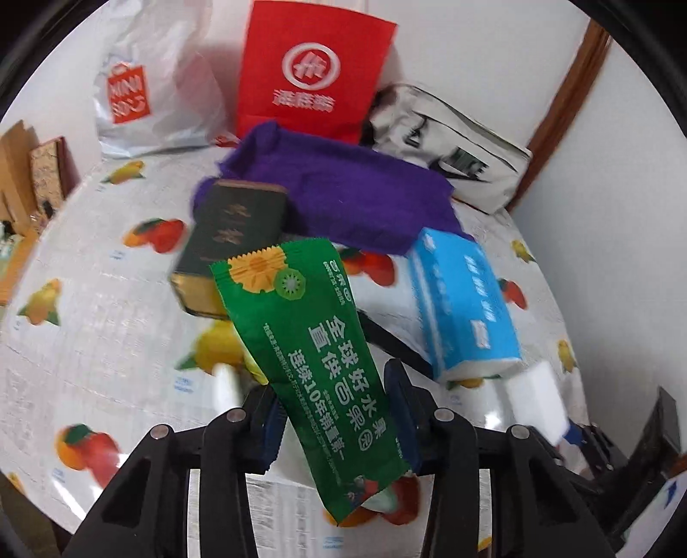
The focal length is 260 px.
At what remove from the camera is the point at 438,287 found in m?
0.245

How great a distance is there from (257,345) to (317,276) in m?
0.033

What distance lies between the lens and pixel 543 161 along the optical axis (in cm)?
49.0

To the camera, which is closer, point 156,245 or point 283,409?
point 283,409

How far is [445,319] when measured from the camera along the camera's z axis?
0.752 ft

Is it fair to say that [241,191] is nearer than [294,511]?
No

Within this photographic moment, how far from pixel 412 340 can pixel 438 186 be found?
0.944 ft

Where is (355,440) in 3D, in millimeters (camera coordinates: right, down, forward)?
(7, 59, 98)

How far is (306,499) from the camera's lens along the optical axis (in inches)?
6.07

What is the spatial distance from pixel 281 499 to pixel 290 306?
6.28 inches

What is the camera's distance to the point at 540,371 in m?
0.181

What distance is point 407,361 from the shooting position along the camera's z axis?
0.237m

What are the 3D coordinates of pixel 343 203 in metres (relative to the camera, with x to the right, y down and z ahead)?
(0.005, -0.128, 0.342)

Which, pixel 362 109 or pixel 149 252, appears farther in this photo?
pixel 362 109

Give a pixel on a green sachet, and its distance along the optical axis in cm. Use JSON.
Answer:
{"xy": [314, 365], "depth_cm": 9.3}

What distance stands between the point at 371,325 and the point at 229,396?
14.0 cm

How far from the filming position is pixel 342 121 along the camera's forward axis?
0.382m

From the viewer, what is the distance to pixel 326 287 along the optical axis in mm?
99
